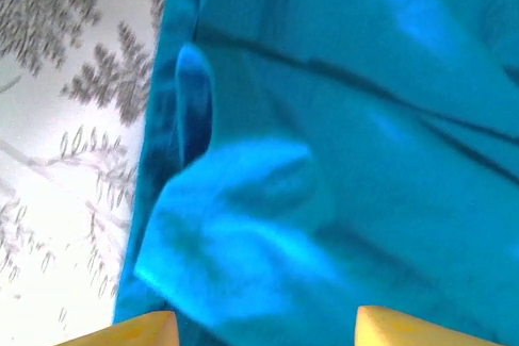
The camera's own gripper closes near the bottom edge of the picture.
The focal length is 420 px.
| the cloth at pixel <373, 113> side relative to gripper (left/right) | right |
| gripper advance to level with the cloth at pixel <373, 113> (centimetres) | 12.8 |
